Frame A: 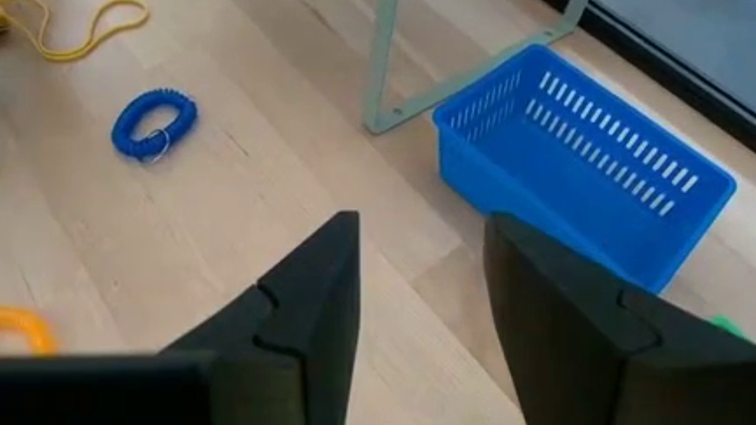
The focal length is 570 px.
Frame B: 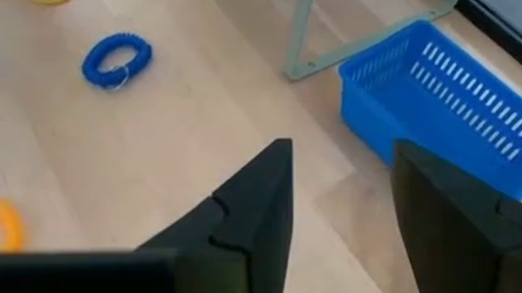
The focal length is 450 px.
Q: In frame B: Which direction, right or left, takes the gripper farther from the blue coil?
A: right
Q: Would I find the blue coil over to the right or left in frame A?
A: left
